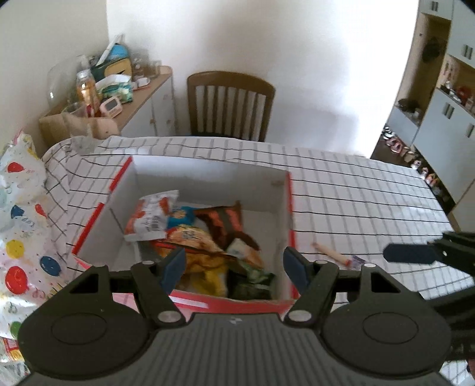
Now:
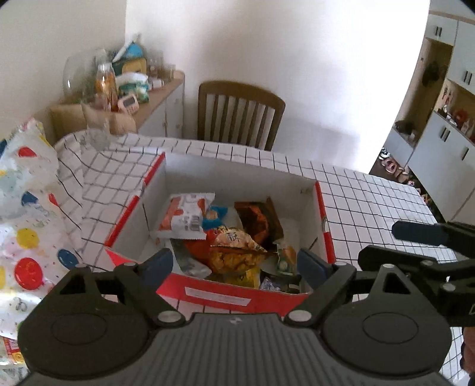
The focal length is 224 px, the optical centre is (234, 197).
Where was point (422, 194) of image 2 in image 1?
[429, 174]
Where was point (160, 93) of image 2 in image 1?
[146, 92]
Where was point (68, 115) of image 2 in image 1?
[55, 124]
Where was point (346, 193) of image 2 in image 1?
[335, 180]
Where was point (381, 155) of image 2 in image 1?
[385, 135]
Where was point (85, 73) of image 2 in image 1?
[69, 80]
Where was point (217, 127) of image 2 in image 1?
[209, 119]
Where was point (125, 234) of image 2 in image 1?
[93, 239]
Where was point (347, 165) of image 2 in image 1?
[347, 147]
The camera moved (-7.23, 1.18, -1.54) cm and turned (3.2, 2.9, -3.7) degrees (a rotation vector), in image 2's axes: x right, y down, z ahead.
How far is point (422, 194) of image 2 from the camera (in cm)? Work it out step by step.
Match in image 1: (429, 174)
Lens distortion: too large to triangulate
Estimated depth ≈ 184.8 cm
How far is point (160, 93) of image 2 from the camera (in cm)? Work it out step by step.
Match in image 1: (146, 92)
Lens distortion: too large to triangulate
Estimated depth ≈ 79.1 cm
